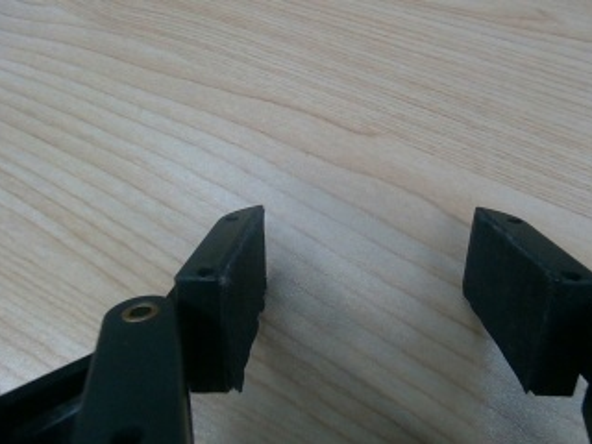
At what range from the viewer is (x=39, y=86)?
155 mm

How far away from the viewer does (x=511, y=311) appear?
7.2 centimetres

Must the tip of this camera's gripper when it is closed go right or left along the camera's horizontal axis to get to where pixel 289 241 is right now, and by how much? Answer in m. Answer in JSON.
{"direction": "left", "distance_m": 0.019}

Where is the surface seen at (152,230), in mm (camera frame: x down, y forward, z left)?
(2, 120, 41)

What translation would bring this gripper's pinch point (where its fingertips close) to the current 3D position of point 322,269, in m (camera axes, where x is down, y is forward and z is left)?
(0.007, 0.000, 0.010)

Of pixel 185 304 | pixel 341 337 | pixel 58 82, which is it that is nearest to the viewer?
pixel 185 304

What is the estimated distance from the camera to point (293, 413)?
0.307ft

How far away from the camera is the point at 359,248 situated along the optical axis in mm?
114

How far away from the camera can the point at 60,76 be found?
15.7cm

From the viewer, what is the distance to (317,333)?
103mm

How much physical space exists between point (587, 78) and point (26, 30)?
22.2cm

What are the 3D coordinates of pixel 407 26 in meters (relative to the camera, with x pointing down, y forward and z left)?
(-0.080, 0.161, -0.046)

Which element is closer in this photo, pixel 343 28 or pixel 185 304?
pixel 185 304

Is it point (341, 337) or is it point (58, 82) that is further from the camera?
point (58, 82)

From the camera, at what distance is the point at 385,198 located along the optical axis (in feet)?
0.399

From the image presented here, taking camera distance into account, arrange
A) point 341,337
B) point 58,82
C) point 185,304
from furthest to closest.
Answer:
1. point 58,82
2. point 341,337
3. point 185,304

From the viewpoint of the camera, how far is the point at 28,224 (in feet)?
0.408

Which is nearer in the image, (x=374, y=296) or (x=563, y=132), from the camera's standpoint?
(x=374, y=296)

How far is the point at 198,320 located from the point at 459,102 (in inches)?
4.68

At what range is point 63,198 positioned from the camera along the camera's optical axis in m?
0.128

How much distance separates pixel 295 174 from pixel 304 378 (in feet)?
0.200

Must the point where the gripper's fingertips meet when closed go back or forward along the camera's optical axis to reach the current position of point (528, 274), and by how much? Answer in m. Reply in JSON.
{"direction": "back", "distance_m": 0.044}

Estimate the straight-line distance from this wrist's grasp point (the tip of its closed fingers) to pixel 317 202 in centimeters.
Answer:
2.0

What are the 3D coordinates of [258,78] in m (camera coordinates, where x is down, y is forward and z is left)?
(-0.053, 0.150, 0.014)

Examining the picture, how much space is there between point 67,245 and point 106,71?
74mm

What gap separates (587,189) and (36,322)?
16.3 centimetres

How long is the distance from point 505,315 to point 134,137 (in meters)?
0.124
